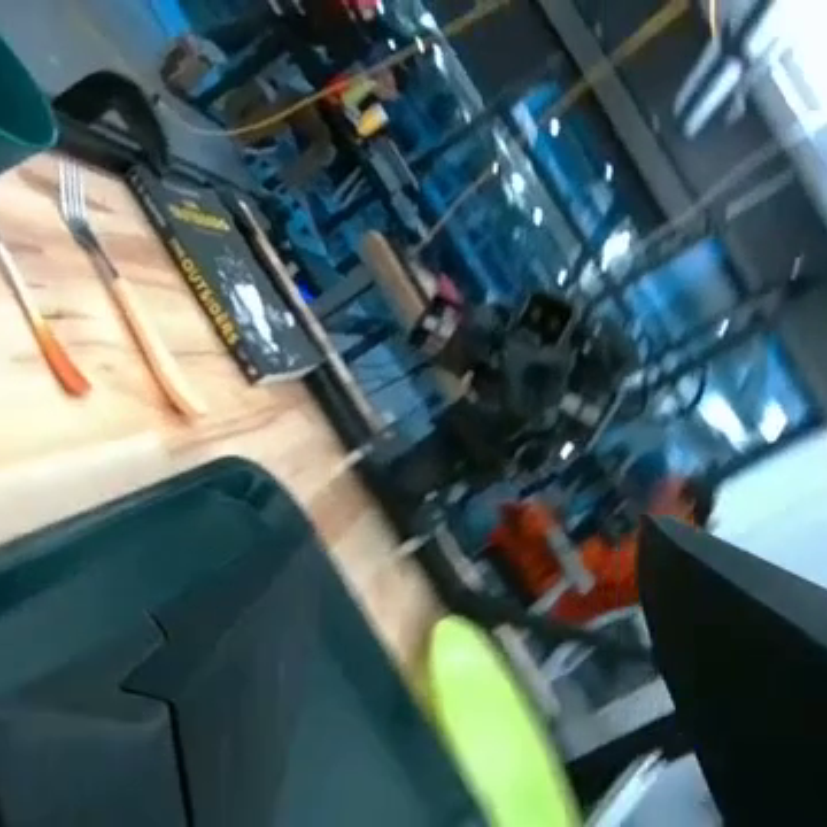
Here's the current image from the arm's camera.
Query: What is the distance that the fingertips are from the fork seen at column 157, row 354? No need to be exact. Use a full sentence.
Result: The distance separating the fork seen at column 157, row 354 from the fingertips is 425 mm.
